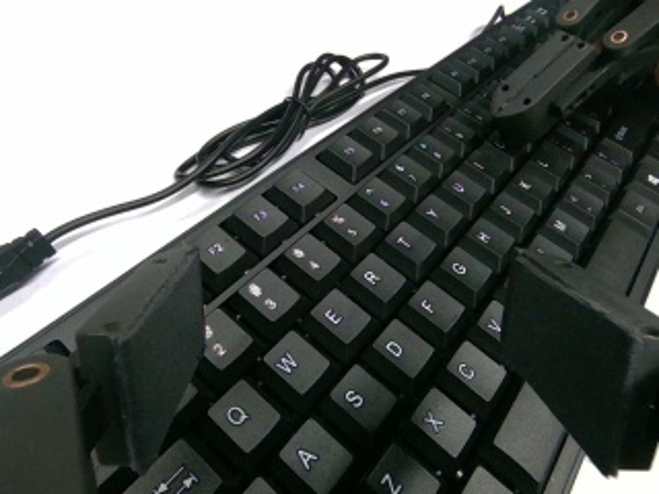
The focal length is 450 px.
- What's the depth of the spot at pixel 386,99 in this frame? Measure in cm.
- ~20.0 cm
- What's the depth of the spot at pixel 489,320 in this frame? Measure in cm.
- ~13.5 cm
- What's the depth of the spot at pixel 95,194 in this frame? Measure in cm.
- ~16.5 cm
